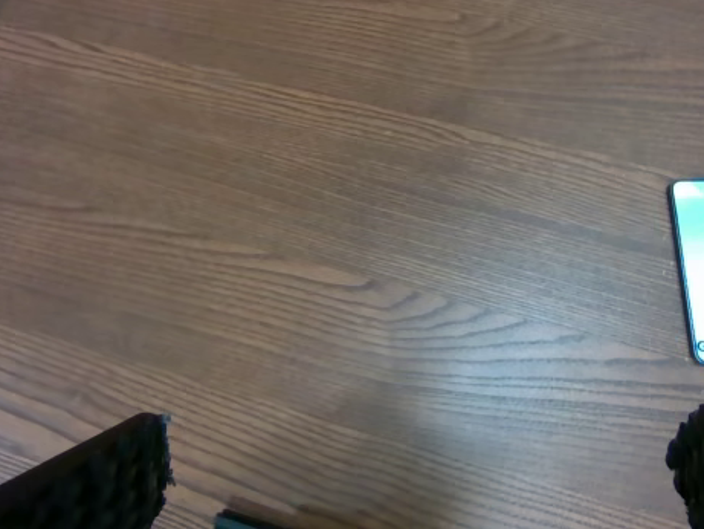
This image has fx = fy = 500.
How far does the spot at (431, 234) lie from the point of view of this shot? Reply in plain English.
From where the picture was taken, the spot at (431, 234) is about 42.8 centimeters away.
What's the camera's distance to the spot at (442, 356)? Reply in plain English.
The camera's distance to the spot at (442, 356) comes out to 40.0 centimeters.
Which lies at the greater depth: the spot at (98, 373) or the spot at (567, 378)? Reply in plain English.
For the spot at (98, 373) versus the spot at (567, 378), the deeper object is the spot at (98, 373).
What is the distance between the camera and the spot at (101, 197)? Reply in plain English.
The spot at (101, 197) lies at roughly 48.5 centimeters from the camera.
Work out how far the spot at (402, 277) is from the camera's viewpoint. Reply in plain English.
The distance between the lens and the spot at (402, 277) is 42.2 centimeters.
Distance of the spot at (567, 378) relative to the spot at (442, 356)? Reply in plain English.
distance from the spot at (442, 356) to the spot at (567, 378) is roughly 10.2 centimeters
